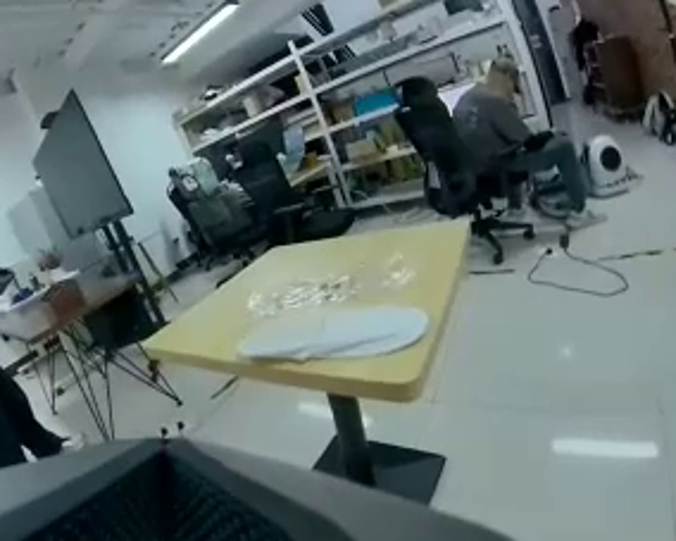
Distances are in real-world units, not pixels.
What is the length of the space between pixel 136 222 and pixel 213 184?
1313 mm

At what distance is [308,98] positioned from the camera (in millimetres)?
3711

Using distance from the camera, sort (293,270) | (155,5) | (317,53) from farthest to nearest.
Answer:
(317,53)
(155,5)
(293,270)

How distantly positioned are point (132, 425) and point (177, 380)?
15.80 inches

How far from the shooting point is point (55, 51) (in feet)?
8.144

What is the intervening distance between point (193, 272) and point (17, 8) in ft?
10.541

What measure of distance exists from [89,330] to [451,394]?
270.5cm

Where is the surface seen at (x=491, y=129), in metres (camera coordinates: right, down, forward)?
(0.928, -0.778, 2.154)

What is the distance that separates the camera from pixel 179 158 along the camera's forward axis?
4136 millimetres

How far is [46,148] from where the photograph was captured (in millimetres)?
1678

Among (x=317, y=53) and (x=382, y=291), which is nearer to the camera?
(x=382, y=291)

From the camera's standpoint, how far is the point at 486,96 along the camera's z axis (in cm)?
214.2

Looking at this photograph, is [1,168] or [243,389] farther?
[1,168]

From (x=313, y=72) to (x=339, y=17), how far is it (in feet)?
9.596

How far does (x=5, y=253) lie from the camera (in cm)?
222.8

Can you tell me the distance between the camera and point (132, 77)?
11.783 ft

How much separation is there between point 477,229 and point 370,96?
1732mm

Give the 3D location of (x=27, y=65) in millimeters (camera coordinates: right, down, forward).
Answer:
(-2880, -2173, 2360)

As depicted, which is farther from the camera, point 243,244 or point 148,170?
point 148,170

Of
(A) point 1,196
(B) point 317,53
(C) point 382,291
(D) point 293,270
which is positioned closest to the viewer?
(C) point 382,291

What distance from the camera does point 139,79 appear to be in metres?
3.687

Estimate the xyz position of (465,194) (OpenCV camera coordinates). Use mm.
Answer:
(738, -418, 2183)

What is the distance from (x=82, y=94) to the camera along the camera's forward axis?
294.2 cm
